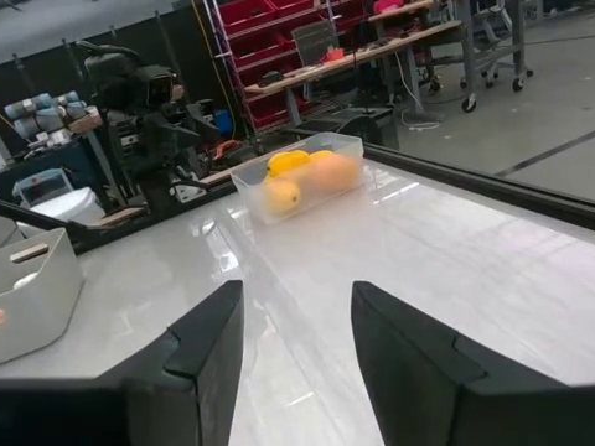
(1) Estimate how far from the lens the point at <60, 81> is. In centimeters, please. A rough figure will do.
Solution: 389
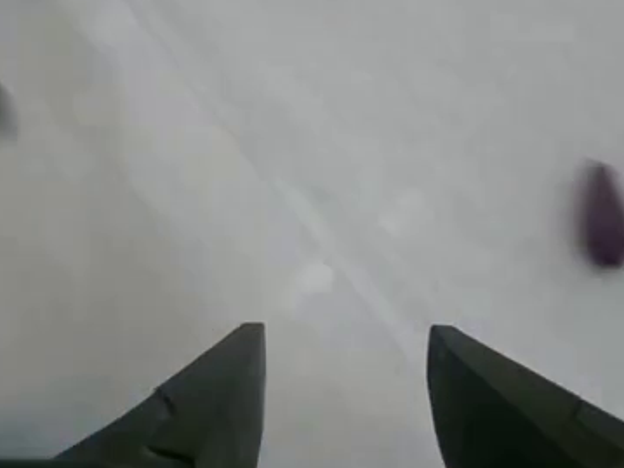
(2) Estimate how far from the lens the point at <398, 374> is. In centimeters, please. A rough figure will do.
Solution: 29
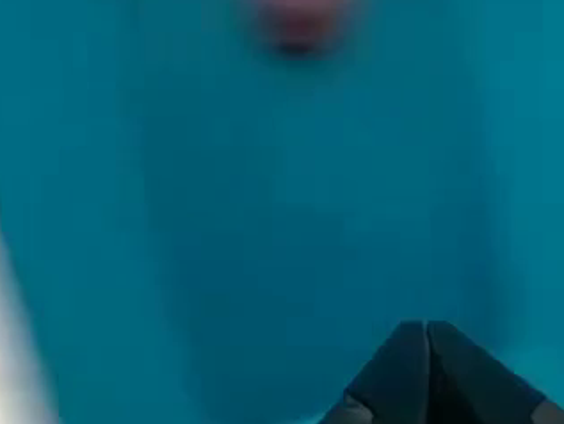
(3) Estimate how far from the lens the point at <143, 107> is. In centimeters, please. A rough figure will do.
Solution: 16
